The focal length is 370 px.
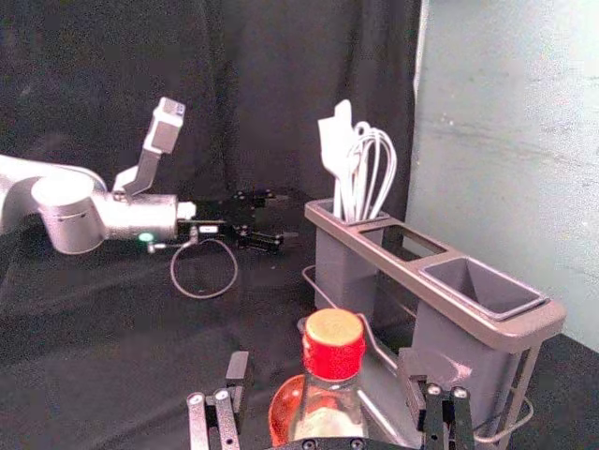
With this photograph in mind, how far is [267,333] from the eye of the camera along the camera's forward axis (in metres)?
0.44

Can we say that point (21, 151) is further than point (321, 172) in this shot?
No

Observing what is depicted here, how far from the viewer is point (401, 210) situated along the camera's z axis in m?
1.02

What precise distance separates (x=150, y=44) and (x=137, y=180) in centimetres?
49.0

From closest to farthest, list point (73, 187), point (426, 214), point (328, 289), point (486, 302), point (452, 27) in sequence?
point (486, 302) → point (328, 289) → point (73, 187) → point (452, 27) → point (426, 214)

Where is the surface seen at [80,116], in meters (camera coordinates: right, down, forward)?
(-0.461, -0.231, 0.772)

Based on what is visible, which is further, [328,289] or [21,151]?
[21,151]

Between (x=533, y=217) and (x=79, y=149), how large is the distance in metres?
0.97

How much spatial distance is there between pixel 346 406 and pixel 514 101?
757 millimetres

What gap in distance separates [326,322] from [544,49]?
0.74 m

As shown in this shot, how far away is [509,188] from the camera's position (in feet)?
2.53

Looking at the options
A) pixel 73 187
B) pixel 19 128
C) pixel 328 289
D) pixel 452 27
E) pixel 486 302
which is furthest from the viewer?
pixel 452 27

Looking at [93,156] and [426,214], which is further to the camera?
[426,214]

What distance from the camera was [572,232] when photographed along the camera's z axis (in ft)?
2.24

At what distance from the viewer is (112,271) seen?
0.57 meters

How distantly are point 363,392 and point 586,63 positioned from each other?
660mm

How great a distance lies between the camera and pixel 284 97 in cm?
88.6

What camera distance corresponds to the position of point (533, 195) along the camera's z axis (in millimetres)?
730

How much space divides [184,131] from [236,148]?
0.417ft

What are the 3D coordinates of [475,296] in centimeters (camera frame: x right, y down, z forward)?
(13.0, 5.2, 26.9)

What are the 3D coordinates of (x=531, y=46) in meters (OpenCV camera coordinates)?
(0.434, -0.335, 0.682)

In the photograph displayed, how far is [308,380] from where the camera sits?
7.50 inches

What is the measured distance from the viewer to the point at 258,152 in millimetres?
927
